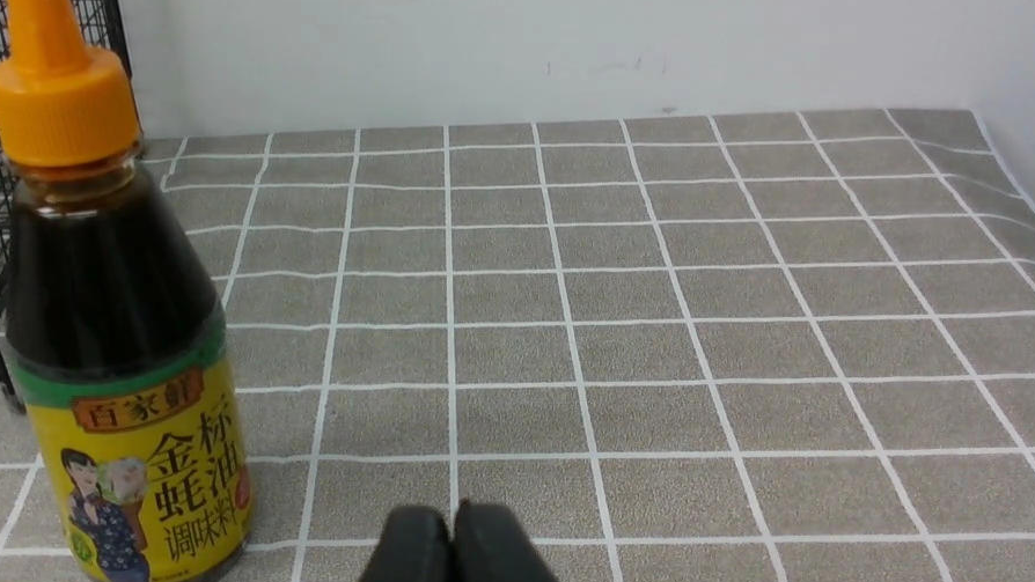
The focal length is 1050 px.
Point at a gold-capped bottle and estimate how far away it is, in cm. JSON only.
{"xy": [118, 352], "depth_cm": 26.7}
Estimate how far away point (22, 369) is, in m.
0.276
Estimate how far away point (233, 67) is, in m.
0.582
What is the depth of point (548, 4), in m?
0.559
